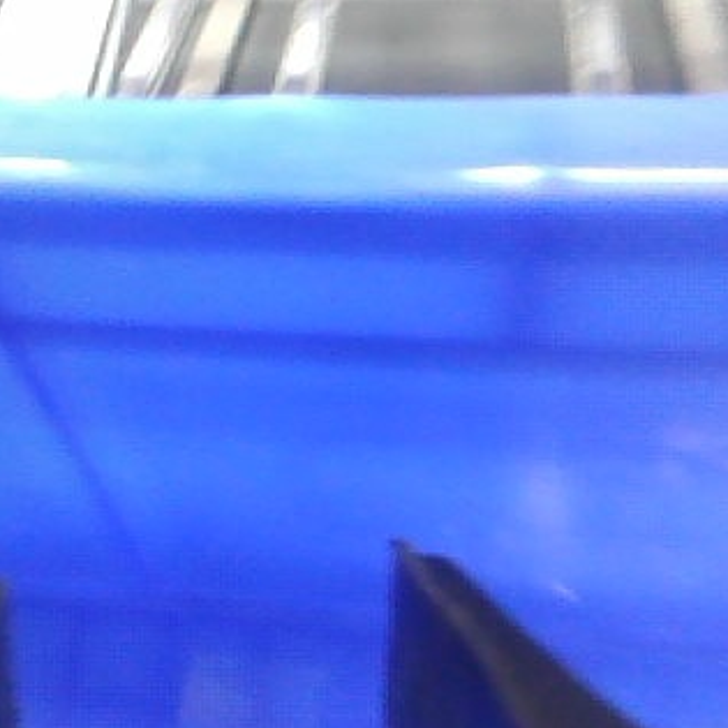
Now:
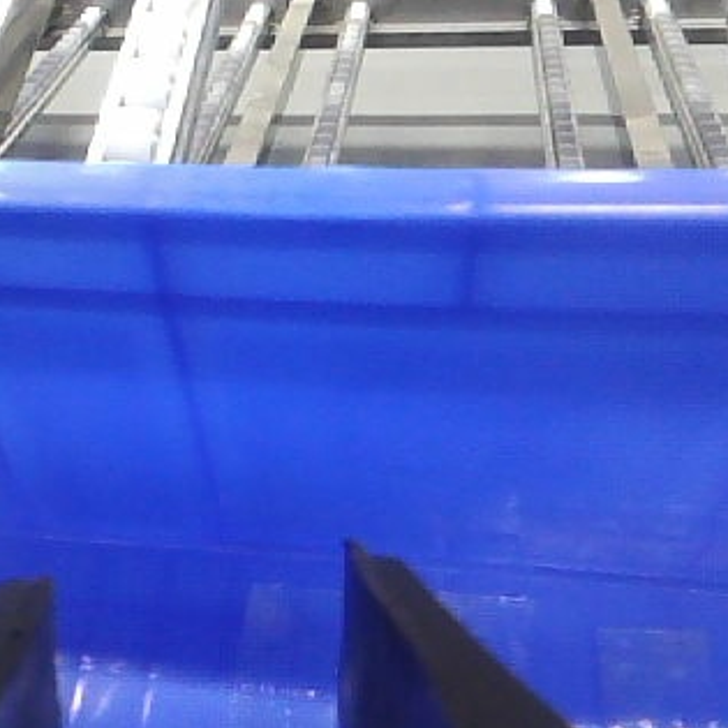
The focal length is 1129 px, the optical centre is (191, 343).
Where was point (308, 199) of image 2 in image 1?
[221, 167]
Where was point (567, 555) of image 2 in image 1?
[635, 629]
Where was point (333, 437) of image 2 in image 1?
[293, 497]
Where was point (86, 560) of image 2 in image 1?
out of view
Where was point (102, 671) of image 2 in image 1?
out of view
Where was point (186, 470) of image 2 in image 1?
[84, 523]
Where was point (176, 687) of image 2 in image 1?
out of view
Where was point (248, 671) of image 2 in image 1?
out of view
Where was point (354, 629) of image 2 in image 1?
on the gripper
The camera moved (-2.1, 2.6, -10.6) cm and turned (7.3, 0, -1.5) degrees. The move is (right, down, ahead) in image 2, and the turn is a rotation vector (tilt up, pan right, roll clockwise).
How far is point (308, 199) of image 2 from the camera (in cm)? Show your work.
Match in image 1: (221, 167)
Lens distortion: small
Corrected for the turn = (221, 167) rotated by (-7.3, 0, 1.5) degrees = (223, 313)
Shift in y = 313 − 199 = 114 px
Pixels from centre = 313 − 343 = -30 px
Depth = (focal length × move down − pixels from centre × move ahead) / shift = (1129 × 2.6 − (-30) × (-10.6)) / 114 = (2935.4 − 318) / 114 = 2617.4 / 114 = 23.0 cm
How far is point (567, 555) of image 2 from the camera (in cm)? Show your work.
Match in image 1: (635, 629)
Lens distortion: small
Corrected for the turn = (635, 629) rotated by (-7.3, 0, 1.5) degrees = (644, 800)
Shift in y = 800 − 555 = 245 px
Pixels from centre = 800 − 343 = 457 px
Depth = (focal length × move down − pixels from centre × move ahead) / shift = (1129 × 2.6 − 457 × (-10.6)) / 245 = (2935.4 − (-4844.2)) / 245 = 7779.6 / 245 = 31.8 cm
